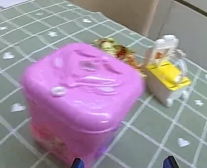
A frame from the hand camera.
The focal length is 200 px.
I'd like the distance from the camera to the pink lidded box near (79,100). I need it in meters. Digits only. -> 0.128
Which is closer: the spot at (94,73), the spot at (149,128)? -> spot at (94,73)
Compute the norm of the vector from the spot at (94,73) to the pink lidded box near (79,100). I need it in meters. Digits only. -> 0.029
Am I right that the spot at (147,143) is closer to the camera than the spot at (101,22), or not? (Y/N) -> Y.
